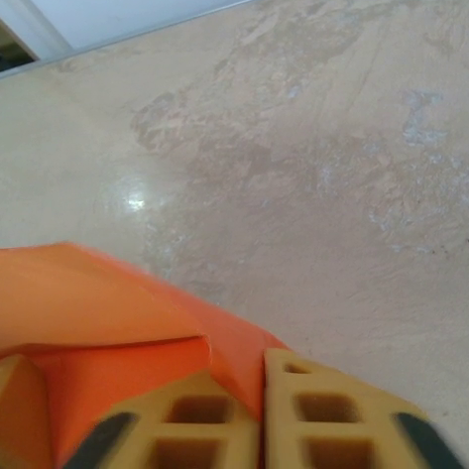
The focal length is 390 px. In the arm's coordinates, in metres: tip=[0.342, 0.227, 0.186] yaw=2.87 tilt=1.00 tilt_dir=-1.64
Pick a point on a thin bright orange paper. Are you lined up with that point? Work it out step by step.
Thin bright orange paper: at (74, 320)
Spot straight below the gripper: (354, 412)
Gap right in the picture ≈ -0.069 m
Gap up in the picture ≈ 0.019 m
Picture right, in the arm's axes = (cos(yaw), sin(yaw)) = (cos(2.87), sin(2.87)) = (-0.963, 0.268)
Picture up, in the arm's axes = (-sin(yaw), cos(yaw)) = (-0.268, -0.963)
Move = gap right * picture right + gap up * picture up = -0.069 * (-0.963, 0.268) + 0.019 * (-0.268, -0.963) = (0.061, -0.037) m
New position = tip + move = (0.342, 0.227) + (0.061, -0.037) = (0.403, 0.190) m
Length of the move = sqrt(0.061^2 + (-0.037)^2) = 0.071 m
Lined up (within 0.02 m)? 0.071 >= 0.02, so no
